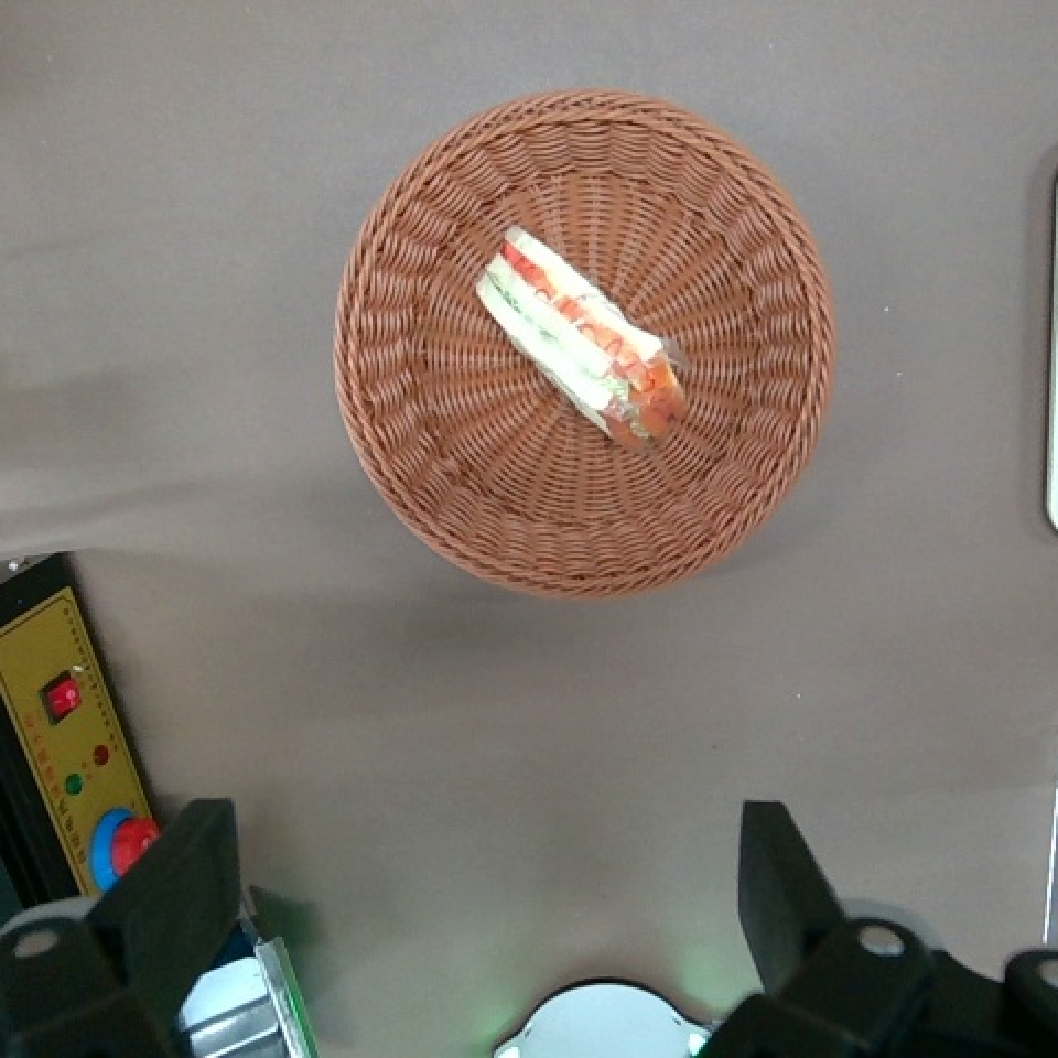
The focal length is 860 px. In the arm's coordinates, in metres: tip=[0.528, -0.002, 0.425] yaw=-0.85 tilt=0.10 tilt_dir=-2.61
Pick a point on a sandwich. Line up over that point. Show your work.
Sandwich: at (576, 331)
Going straight down, the gripper lands at: (549, 453)
Error right in the picture ≈ 0.017 m
Error up in the picture ≈ 0.080 m
Picture right, in the arm's axes = (cos(yaw), sin(yaw)) = (cos(-0.85), sin(-0.85)) = (0.660, -0.751)
Picture up, in the arm's axes = (-sin(yaw), cos(yaw)) = (0.751, 0.660)
Move = error right × picture right + error up × picture up = 0.017 × (0.660, -0.751) + 0.080 × (0.751, 0.660) = (0.071, 0.040) m
Goal = tip + move = (0.528, -0.002) + (0.071, 0.040) = (0.599, 0.038) m
Distance to move = √(0.071² + 0.040²) = 0.081 m
Lined up before moving (within 0.02 m)? 0.081 ≥ 0.02, so no
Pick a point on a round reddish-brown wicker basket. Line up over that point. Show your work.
Round reddish-brown wicker basket: at (422, 441)
Going straight down, the gripper lands at: (549, 453)
Error right in the picture ≈ -0.081 m
Error up in the picture ≈ 0.010 m
Picture right, in the arm's axes = (cos(yaw), sin(yaw)) = (cos(-0.85), sin(-0.85)) = (0.660, -0.751)
Picture up, in the arm's axes = (-sin(yaw), cos(yaw)) = (0.751, 0.660)
Move = error right × picture right + error up × picture up = -0.081 × (0.660, -0.751) + 0.010 × (0.751, 0.660) = (-0.046, 0.067) m
Goal = tip + move = (0.528, -0.002) + (-0.046, 0.067) = (0.482, 0.065) m
Distance to move = √((-0.046)² + 0.067²) = 0.081 m
Lined up before moving (within 0.02 m)? 0.081 ≥ 0.02, so no
